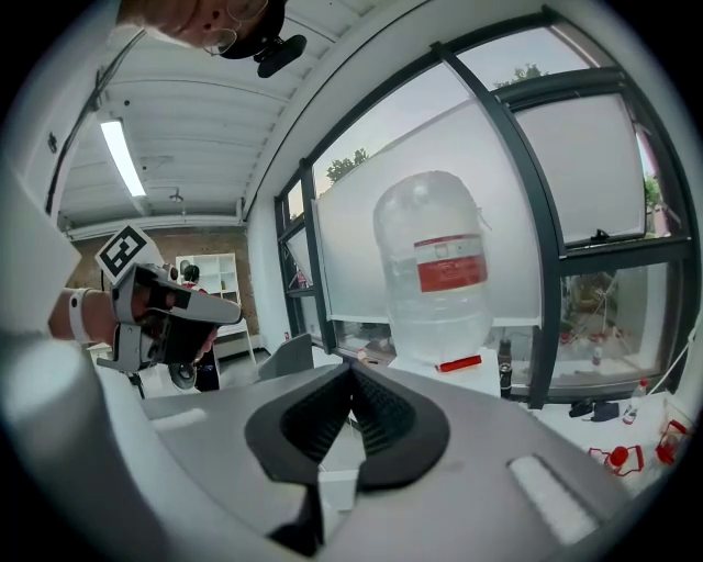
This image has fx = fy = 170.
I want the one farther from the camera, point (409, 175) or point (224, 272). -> point (224, 272)
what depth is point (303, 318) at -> 2.42 meters
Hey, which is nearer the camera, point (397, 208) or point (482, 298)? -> point (482, 298)
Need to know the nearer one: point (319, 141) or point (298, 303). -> point (319, 141)
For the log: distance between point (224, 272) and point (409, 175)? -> 3.18 meters
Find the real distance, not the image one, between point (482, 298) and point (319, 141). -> 2.06 meters
